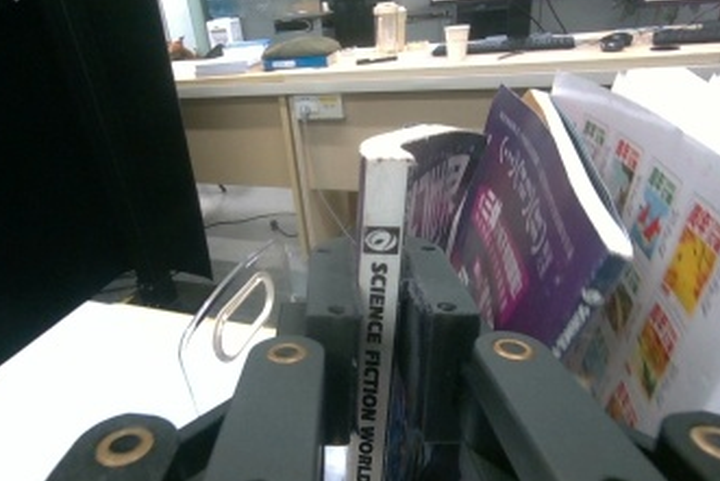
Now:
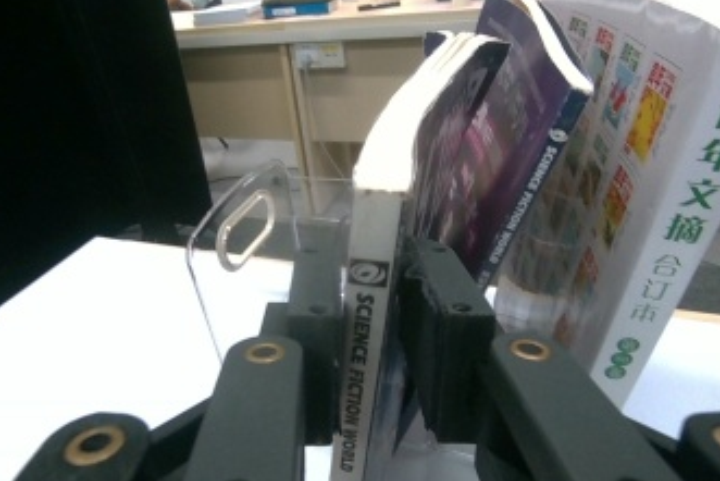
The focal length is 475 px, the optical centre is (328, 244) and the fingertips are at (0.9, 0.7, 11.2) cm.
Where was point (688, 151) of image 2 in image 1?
out of view
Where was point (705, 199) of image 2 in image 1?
out of view
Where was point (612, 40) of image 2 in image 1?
[637, 158]
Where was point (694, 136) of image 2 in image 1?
out of view
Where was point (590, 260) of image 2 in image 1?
[625, 399]
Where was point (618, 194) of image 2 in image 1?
[658, 337]
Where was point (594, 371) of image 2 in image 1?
out of view
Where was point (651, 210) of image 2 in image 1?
[707, 380]
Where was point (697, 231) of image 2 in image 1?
out of view
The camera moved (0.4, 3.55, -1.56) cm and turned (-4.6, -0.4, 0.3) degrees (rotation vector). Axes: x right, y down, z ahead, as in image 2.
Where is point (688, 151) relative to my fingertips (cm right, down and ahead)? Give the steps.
In image 1: out of view, so can't triangulate
Estimated depth ~ 12.7 cm
Right of the camera = (x - centre x) * depth / focal length = (688 - 328) * 12.7 / 475 = 9.6 cm
Down from the camera = (y - centre y) * depth / focal length = (151 - 244) * 12.7 / 475 = -2.5 cm
Offset = (right, down, depth) - fingertips = (9.6, -2.5, 12.7) - (0.9, 0.7, 11.2) = (8.7, -3.2, 1.5) cm
Between the fingers? no
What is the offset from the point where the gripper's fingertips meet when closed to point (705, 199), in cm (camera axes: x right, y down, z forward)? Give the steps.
In image 1: out of view, so can't triangulate
Estimated depth ~ 13.1 cm
Right of the camera = (x - centre x) * depth / focal length = (705 - 328) * 13.1 / 475 = 10.4 cm
Down from the camera = (y - centre y) * depth / focal length = (199 - 244) * 13.1 / 475 = -1.2 cm
Offset = (right, down, depth) - fingertips = (10.4, -1.2, 13.1) - (0.9, 0.7, 11.2) = (9.5, -1.9, 1.9) cm
Between the fingers? no
